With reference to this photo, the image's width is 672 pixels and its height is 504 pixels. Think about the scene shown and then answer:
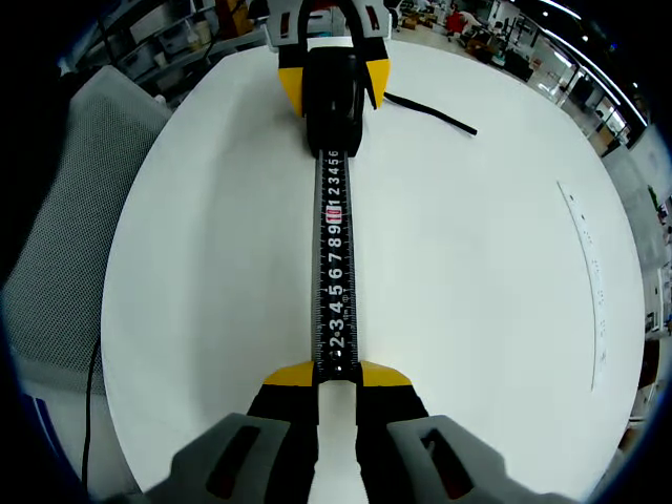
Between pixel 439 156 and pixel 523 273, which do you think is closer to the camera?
pixel 523 273

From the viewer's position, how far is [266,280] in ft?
0.466

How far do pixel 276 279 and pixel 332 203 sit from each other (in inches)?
2.53

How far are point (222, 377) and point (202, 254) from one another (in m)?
0.092

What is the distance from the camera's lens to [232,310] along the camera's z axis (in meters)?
0.135

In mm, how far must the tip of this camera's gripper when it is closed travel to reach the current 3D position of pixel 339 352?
13

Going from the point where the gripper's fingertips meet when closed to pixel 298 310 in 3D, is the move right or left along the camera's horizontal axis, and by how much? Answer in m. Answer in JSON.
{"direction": "left", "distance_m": 0.030}

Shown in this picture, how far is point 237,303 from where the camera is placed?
13.7 cm

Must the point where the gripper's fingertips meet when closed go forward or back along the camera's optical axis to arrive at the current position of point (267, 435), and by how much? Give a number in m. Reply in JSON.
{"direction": "back", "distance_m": 0.078}

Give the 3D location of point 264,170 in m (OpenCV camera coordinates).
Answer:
(-0.065, -0.077, 0.172)

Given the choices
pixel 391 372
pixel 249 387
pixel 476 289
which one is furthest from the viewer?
pixel 476 289

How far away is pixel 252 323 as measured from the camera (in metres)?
0.133

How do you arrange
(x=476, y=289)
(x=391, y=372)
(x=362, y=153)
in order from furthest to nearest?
(x=362, y=153) → (x=476, y=289) → (x=391, y=372)

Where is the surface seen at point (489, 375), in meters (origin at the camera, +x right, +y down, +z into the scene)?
(0.111, 0.085, 0.119)

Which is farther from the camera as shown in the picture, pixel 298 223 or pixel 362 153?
pixel 362 153

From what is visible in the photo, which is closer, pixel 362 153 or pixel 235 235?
pixel 235 235

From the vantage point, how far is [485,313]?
13.4 centimetres

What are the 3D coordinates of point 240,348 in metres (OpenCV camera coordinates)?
(-0.065, 0.058, 0.128)

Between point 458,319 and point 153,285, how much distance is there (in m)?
0.241

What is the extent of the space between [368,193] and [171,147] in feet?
0.826

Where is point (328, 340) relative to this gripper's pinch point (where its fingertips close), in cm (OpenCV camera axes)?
(-1.0, -1.6, -0.6)

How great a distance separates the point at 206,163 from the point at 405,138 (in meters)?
0.199

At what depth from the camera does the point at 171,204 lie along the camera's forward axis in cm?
16.4

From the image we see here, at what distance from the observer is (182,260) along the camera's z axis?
0.479ft

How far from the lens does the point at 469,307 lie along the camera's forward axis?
0.447ft

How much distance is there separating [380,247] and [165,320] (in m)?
0.176

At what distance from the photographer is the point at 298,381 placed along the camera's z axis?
0.271 feet
